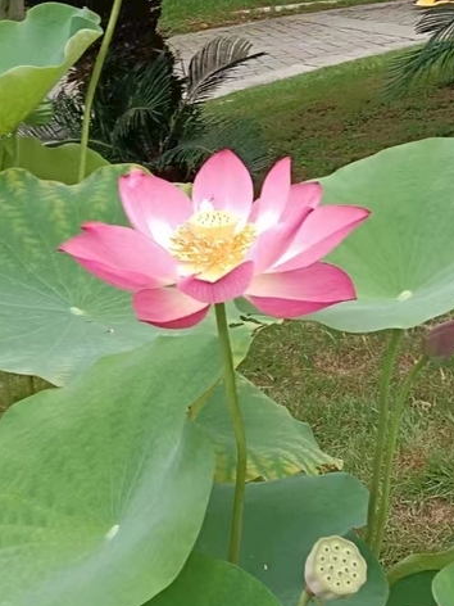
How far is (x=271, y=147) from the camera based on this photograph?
4.38 meters

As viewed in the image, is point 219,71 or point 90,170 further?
point 219,71

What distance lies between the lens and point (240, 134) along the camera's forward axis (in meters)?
3.86

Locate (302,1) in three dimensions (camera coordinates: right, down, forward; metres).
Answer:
(0.65, -2.62, 9.43)

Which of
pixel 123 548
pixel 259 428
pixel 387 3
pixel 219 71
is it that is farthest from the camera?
pixel 387 3

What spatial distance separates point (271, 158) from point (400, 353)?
143 cm

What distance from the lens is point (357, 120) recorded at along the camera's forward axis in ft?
15.3

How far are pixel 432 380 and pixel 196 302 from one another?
1.98 metres

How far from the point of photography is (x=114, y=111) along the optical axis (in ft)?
12.9

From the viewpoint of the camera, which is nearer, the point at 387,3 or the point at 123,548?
the point at 123,548

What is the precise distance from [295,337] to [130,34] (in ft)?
5.76

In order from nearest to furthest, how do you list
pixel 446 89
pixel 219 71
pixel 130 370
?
pixel 130 370, pixel 219 71, pixel 446 89

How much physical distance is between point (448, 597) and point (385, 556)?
127 cm

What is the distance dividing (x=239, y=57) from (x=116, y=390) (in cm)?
322

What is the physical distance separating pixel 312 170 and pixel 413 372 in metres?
3.02

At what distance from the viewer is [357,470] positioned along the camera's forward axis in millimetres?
2227

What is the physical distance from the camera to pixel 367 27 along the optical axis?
7988mm

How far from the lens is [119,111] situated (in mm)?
3907

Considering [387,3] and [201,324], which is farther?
[387,3]

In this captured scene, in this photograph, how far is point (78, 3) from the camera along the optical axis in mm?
4033

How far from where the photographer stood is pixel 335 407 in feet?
8.30

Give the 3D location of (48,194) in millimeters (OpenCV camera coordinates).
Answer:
(-205, -124, 1241)

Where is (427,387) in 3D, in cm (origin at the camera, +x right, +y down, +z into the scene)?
(49, 20, 261)
